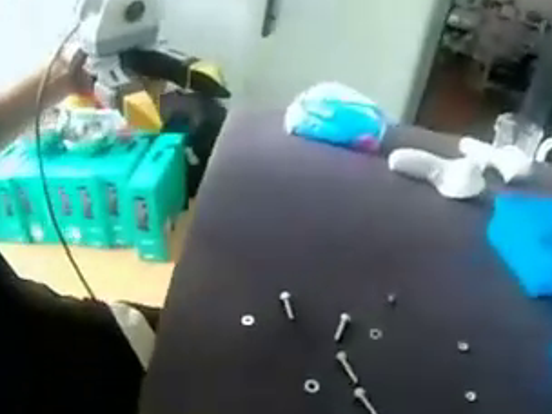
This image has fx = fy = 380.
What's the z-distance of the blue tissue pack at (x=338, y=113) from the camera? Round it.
The blue tissue pack at (x=338, y=113) has a depth from the camera of 22 in.
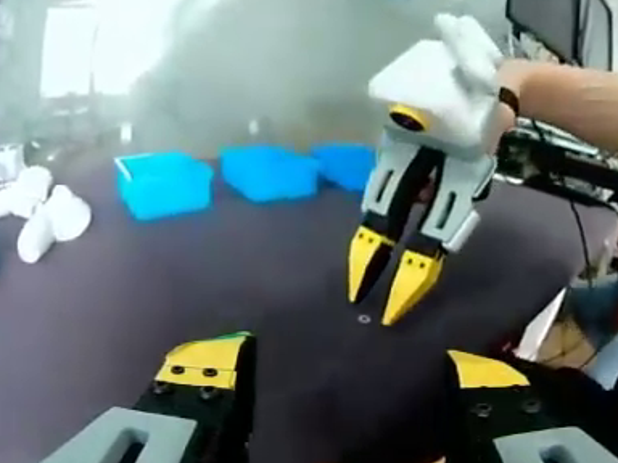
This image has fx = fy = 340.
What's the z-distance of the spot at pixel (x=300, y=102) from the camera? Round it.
The spot at pixel (x=300, y=102) has a depth from the camera of 33 in.
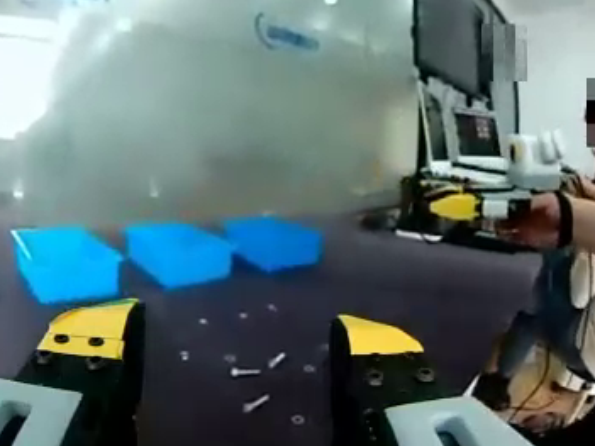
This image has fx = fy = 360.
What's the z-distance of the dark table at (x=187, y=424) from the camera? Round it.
The dark table at (x=187, y=424) has a depth from the camera of 9 in.
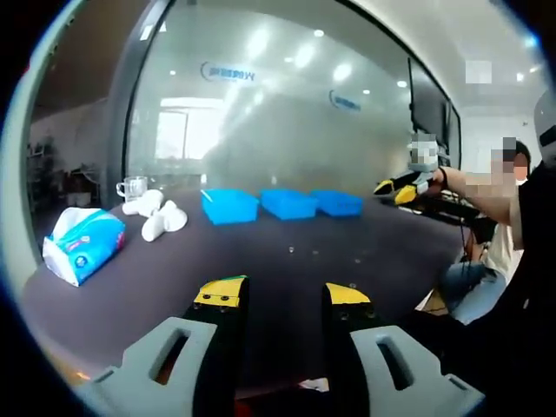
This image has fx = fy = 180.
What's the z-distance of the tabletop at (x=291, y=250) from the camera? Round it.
The tabletop at (x=291, y=250) has a depth from the camera of 12 in.
